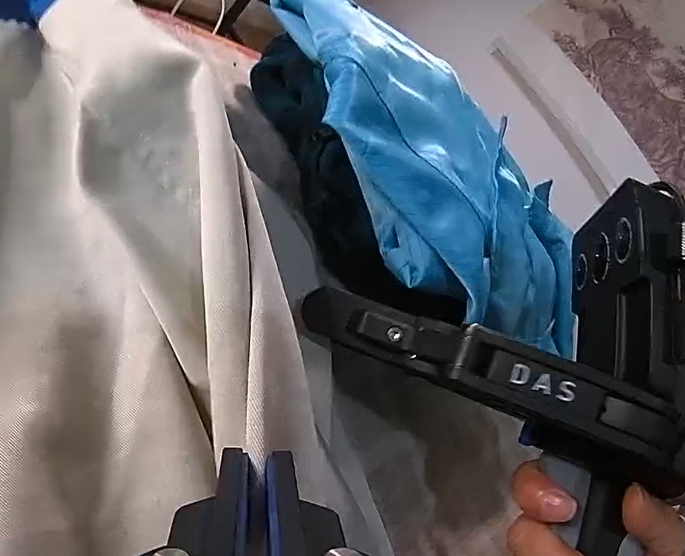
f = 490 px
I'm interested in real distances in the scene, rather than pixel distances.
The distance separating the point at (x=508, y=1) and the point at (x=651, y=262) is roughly 45.4 inches.
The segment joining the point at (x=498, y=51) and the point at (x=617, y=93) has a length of 12.3 inches.
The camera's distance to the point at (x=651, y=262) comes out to 6.1 inches.
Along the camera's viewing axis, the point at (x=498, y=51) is 42.0 inches out.
